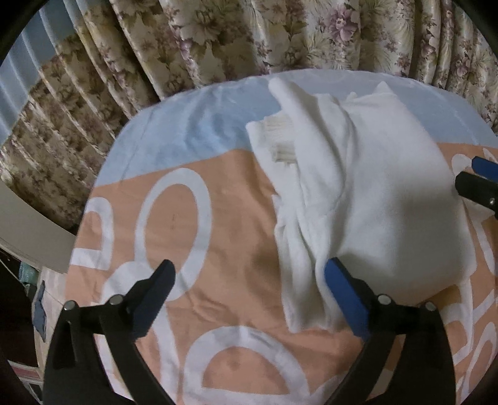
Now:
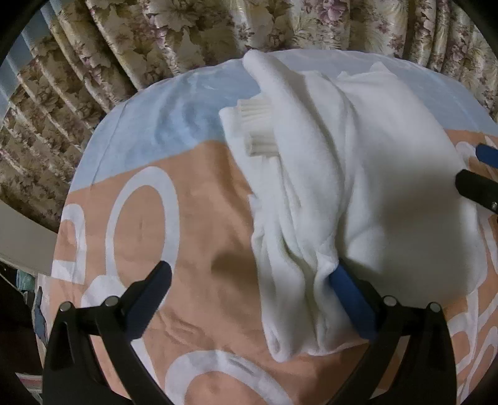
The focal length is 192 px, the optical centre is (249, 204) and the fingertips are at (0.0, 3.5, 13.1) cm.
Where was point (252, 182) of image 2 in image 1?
[275, 184]
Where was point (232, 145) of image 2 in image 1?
[258, 153]
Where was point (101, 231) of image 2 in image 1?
[130, 222]
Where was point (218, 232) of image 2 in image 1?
[246, 224]
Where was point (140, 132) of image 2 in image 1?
[170, 137]
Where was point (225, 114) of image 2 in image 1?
[252, 127]
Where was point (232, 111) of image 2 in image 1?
[259, 125]
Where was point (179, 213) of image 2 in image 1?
[211, 208]
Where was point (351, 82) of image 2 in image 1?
[356, 104]
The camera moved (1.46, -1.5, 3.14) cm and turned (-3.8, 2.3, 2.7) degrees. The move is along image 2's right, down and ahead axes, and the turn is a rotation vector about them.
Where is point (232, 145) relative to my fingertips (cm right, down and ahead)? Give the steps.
In image 1: (258, 153)
Lens distortion: small
Corrected for the turn = (258, 153) rotated by (3.8, -2.3, -2.7) degrees = (248, 139)
Parallax in x = 248 − 232 = 16 px
Pixels from centre = 248 − 249 = -1 px
Depth = (focal length × move right − pixels from centre × move ahead) ÷ parallax = (192 × 1.46 − (-1) × 3.14) ÷ 16 = (280.32 − (-3.14)) ÷ 16 = 283.46 ÷ 16 = 17.7 cm
Right of the camera ≈ -1.5 cm
Down from the camera ≈ -5.7 cm
From the fingertips = (right, down, depth) − fingertips = (-1.5, -5.7, 17.7) − (0.0, 3.5, 13.1) = (-1.5, -9.2, 4.6) cm
If I closed now, would that point be between the fingertips? no
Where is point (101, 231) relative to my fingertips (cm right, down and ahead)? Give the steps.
In image 1: (130, 222)
Lens distortion: too large to triangulate
Depth ≈ 17.1 cm
Right of the camera ≈ -17.1 cm
Down from the camera ≈ 3.1 cm
From the fingertips = (right, down, depth) − fingertips = (-17.1, 3.1, 17.1) − (0.0, 3.5, 13.1) = (-17.1, -0.4, 4.0) cm
If I closed now, would that point be between the fingertips? no
